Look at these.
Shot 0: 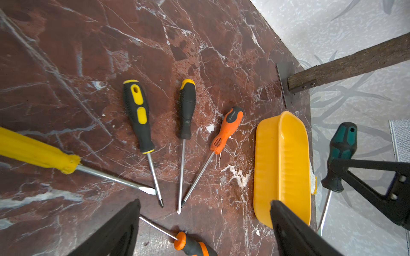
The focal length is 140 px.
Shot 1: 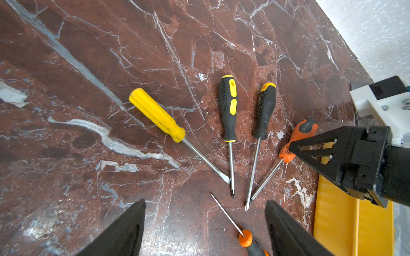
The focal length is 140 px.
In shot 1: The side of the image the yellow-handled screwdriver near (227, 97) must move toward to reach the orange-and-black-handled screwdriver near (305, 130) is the right.
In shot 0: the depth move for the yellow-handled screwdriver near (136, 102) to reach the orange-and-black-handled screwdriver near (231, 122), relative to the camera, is farther
